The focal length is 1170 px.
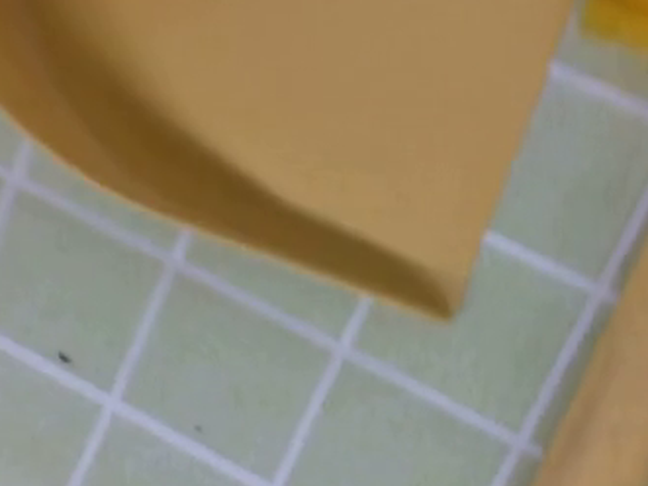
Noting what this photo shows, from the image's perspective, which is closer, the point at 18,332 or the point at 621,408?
the point at 621,408

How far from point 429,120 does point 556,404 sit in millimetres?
73

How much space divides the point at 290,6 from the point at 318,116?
2.7cm

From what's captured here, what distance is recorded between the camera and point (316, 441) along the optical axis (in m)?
0.29

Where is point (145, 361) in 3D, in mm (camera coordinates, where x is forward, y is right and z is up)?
(295, -45, -30)

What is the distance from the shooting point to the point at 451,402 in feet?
0.92

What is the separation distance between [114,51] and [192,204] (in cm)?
4.3

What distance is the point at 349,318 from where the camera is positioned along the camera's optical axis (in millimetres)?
285

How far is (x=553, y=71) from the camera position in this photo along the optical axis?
0.900ft

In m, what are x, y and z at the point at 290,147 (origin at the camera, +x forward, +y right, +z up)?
(0.286, -0.008, 0.023)

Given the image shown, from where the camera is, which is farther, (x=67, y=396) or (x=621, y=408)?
(x=67, y=396)

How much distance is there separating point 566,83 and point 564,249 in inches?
1.48

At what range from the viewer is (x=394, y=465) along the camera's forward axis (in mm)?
283

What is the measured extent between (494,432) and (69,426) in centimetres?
10.8

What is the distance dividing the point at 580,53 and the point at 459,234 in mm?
48

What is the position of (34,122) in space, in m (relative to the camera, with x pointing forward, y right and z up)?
(0.275, -0.068, 0.028)

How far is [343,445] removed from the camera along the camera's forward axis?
285mm

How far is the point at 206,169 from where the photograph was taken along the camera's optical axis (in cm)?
28.9

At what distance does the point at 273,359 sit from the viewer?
28.9 cm

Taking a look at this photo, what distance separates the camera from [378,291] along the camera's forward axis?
281mm
